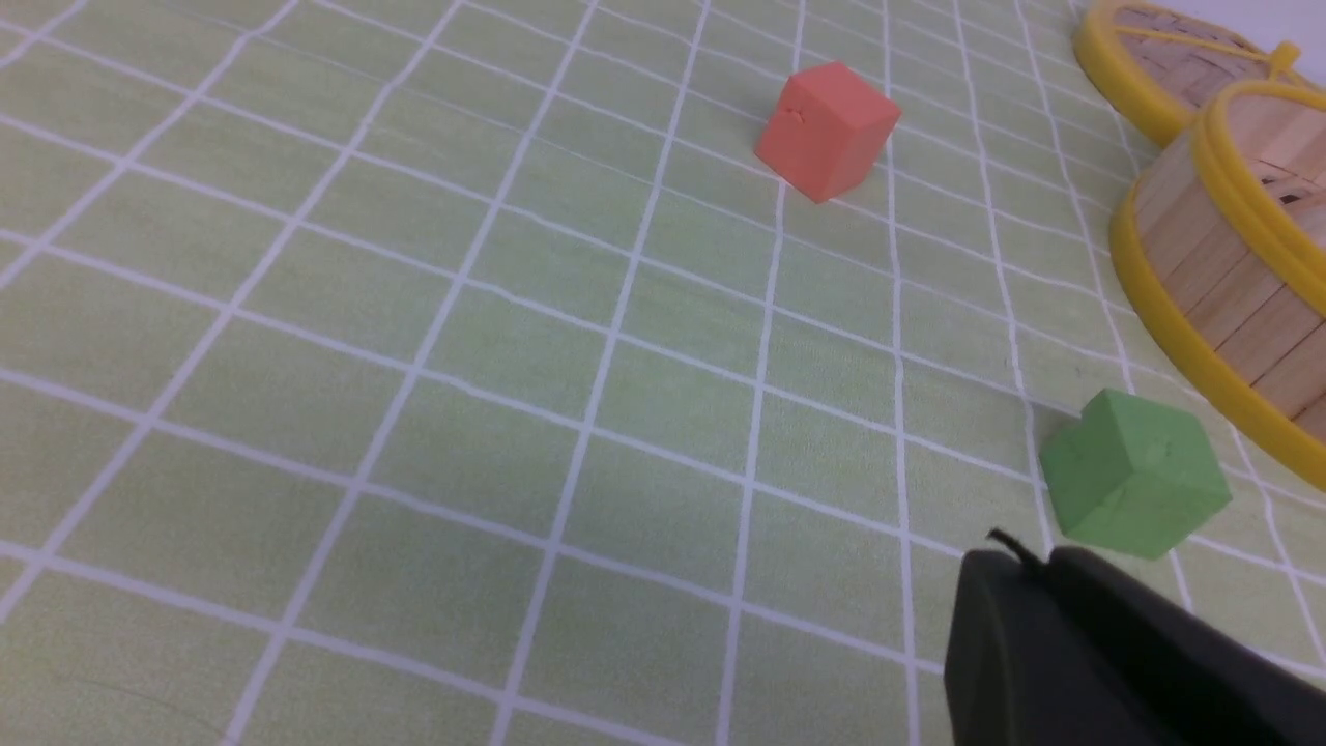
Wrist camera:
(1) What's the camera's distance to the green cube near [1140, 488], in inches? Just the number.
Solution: 10.8
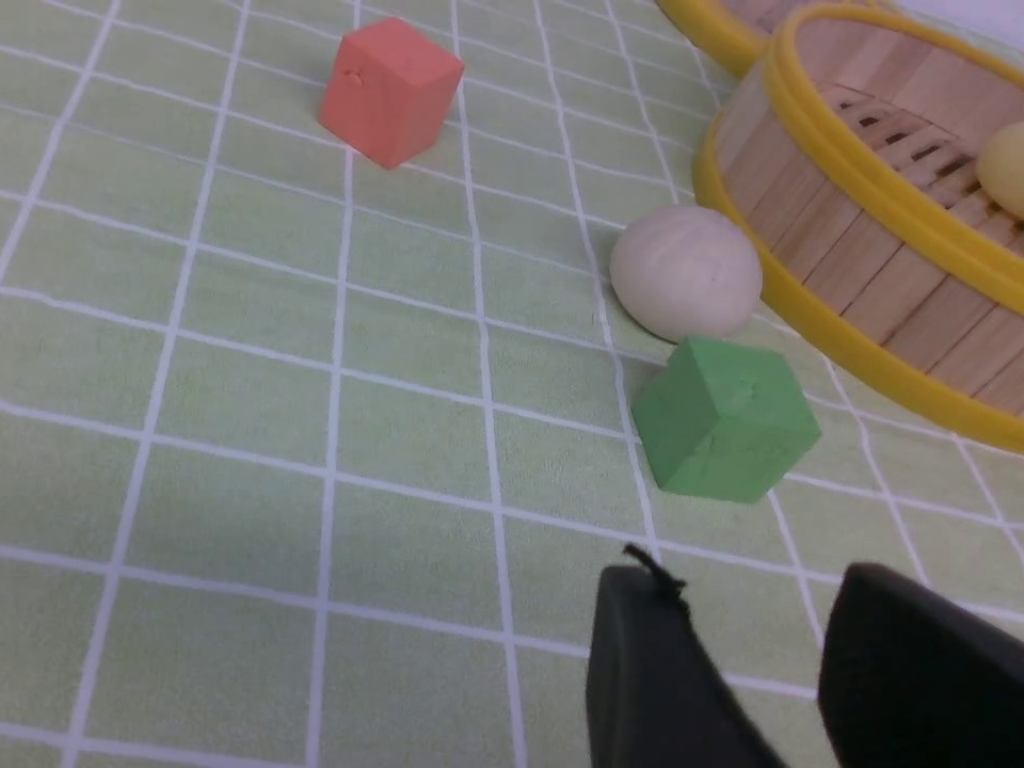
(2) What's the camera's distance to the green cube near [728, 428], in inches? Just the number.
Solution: 10.9
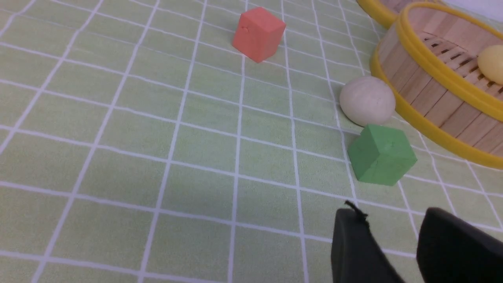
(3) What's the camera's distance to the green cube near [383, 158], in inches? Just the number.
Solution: 10.9
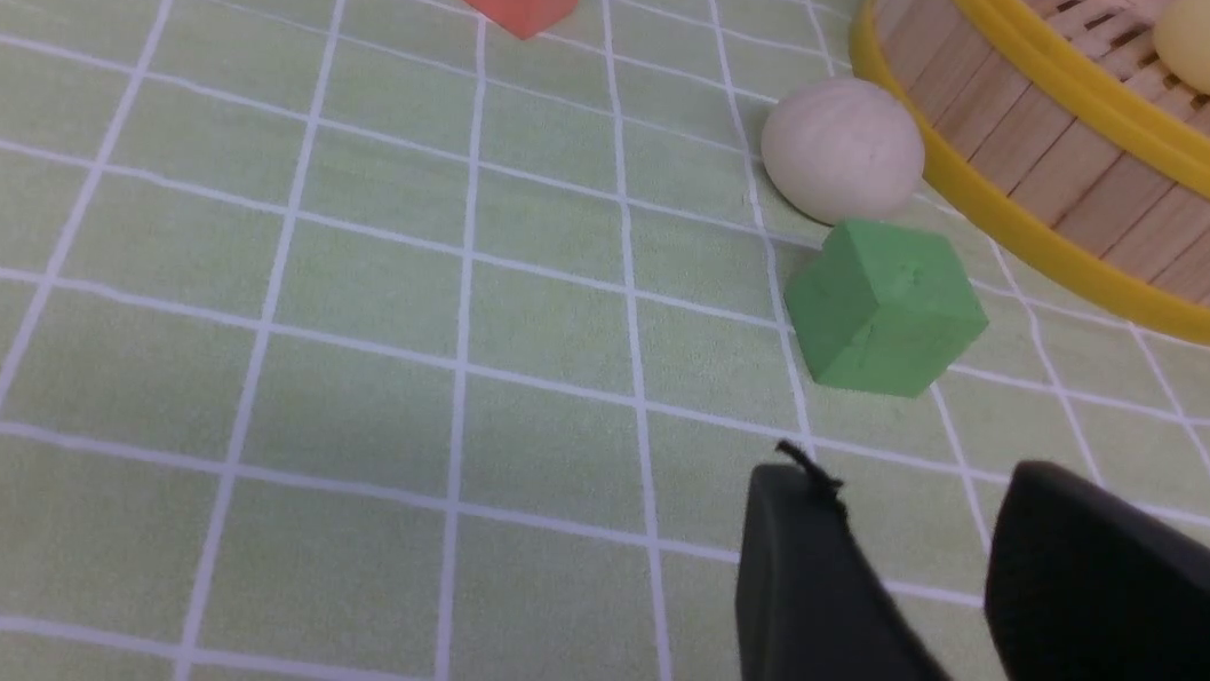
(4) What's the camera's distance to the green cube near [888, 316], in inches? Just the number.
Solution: 10.9
